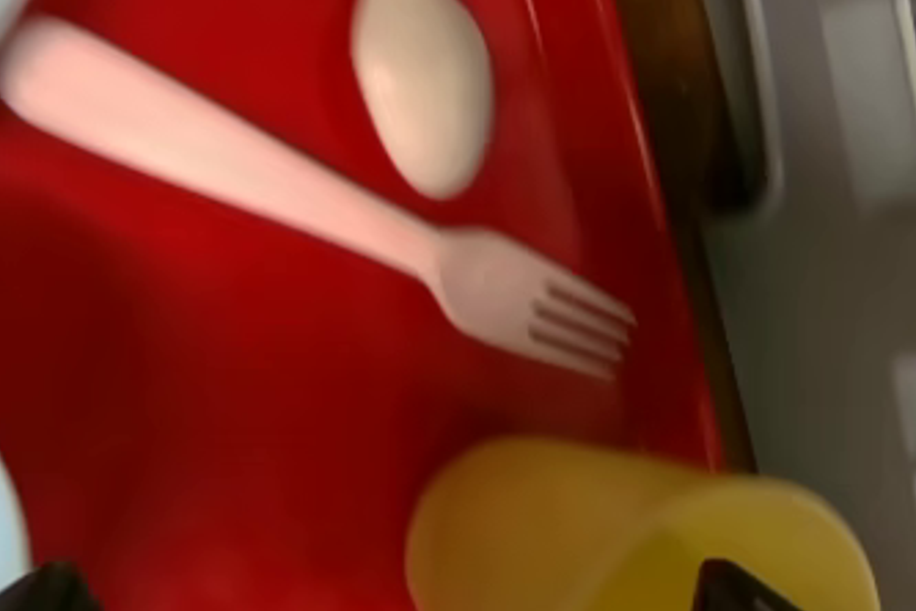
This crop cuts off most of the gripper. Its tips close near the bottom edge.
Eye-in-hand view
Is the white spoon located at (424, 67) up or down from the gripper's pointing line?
up
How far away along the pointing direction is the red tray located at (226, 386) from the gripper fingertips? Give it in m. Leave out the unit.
0.104
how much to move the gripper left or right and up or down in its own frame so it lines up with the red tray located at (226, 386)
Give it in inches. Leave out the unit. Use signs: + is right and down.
[-1.5, 1.5]
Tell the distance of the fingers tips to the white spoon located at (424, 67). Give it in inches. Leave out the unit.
5.6
